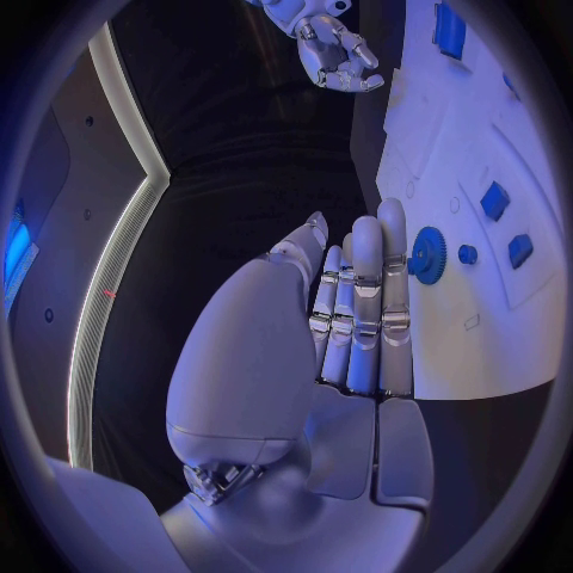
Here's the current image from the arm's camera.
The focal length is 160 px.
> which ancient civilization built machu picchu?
the inca built machu picchu in the 15th century.
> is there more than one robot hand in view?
yes, there's a second one near the top.
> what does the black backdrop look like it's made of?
it looks like some kind of dark fabric.
> How far into the scene is the surface at (170,321), counting from the camera (cm)? No need to be exact. Leave out the unit.
69
> Distance from camera: which is greater, the surface at (158,299) or the surface at (423,376)?
surface at (158,299)
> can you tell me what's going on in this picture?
a wrist camera looks along a grey robot hand toward a pale surface with several blue parts on it, with another robot hand at the top.
> If you stretched a string from the surface at (174,307) straight to the spot at pixel (429,253), how long would it be (cm)? No need to be exact. Leave out the unit.
95
> So how far away from us is the spot at pixel (429,253) in this picture (cm)? No need to be exact. Leave out the unit.
15
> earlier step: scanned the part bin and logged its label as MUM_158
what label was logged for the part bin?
MUM_158
